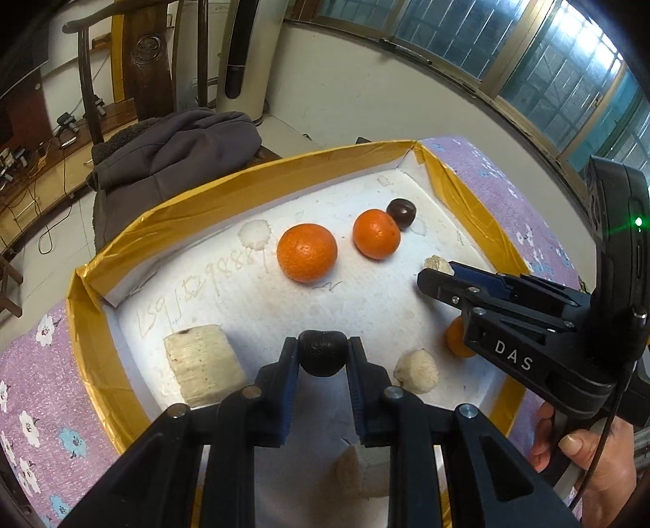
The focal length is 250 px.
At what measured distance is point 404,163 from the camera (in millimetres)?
244

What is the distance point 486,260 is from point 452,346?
5.06 inches

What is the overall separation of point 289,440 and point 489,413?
0.477ft

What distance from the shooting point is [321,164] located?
0.168m

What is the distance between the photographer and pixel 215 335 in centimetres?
9.6

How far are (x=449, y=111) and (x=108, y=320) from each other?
132.9 centimetres

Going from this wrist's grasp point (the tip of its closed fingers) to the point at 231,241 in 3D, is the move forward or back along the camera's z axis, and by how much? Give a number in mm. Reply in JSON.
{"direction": "forward", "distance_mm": 20}

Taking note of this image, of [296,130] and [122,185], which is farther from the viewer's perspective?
[296,130]

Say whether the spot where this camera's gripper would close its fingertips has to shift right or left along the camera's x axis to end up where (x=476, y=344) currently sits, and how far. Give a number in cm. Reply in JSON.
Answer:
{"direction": "right", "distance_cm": 6.8}

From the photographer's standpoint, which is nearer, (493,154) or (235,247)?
(235,247)

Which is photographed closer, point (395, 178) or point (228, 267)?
point (228, 267)

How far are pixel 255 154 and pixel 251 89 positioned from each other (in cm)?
114.3

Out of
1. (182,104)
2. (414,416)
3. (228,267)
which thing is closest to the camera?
(414,416)

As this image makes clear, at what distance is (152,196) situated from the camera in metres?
0.399

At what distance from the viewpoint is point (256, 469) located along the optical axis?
0.320ft

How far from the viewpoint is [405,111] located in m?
1.013

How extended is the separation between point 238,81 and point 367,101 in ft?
2.673

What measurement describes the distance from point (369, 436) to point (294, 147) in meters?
1.706

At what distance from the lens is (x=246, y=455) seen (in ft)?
0.164

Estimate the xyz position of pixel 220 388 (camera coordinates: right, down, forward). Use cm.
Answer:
(-4.0, 4.3, 8.8)

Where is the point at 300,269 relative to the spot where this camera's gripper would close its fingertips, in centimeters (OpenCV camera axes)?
(-1.1, -4.0, 0.4)

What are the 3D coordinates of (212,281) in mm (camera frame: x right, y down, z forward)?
(-63, 1, 136)

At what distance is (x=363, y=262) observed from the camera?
176 mm

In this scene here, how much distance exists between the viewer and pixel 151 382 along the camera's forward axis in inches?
3.95

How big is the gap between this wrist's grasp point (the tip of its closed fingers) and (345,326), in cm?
2.5

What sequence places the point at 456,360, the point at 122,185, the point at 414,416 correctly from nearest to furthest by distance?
the point at 414,416 < the point at 456,360 < the point at 122,185

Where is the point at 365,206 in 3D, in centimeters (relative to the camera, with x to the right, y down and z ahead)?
(3.8, -6.2, 20.4)
